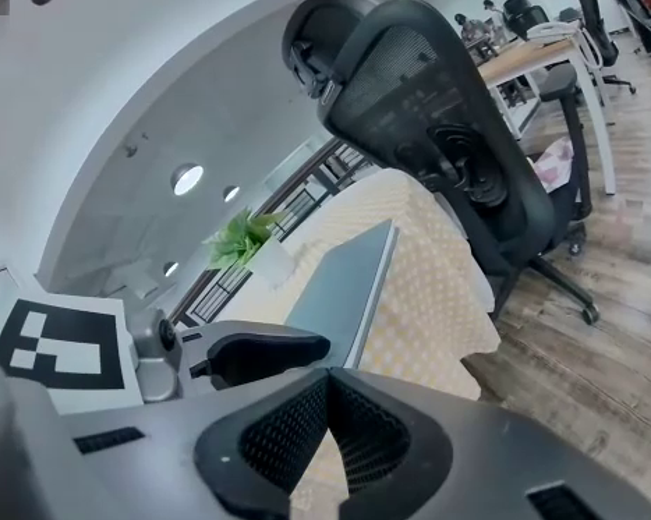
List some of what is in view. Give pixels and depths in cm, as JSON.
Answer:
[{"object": "notebook", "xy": [347, 283], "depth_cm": 23.5}]

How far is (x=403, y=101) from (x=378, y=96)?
5.4cm

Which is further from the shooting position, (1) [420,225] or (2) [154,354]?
(1) [420,225]

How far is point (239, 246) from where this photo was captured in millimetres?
457

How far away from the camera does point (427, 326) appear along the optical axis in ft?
0.83

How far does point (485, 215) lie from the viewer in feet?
1.52

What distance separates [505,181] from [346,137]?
473mm

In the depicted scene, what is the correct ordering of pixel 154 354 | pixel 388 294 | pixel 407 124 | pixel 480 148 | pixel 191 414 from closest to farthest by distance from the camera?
pixel 191 414 → pixel 154 354 → pixel 388 294 → pixel 480 148 → pixel 407 124

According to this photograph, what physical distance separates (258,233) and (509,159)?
55.0 centimetres

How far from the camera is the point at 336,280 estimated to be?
0.26 meters

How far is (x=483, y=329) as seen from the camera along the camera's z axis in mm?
331

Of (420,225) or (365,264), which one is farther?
(420,225)

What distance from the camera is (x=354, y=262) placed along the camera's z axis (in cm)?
25.9

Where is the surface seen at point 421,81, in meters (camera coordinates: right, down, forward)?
(0.167, -0.315, 0.285)

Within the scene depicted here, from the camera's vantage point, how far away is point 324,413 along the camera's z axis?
0.09 m

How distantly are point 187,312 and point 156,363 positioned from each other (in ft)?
4.88

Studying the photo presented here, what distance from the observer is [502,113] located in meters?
0.26

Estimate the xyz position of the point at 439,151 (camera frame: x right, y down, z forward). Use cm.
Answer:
(28.5, -27.5, 45.6)
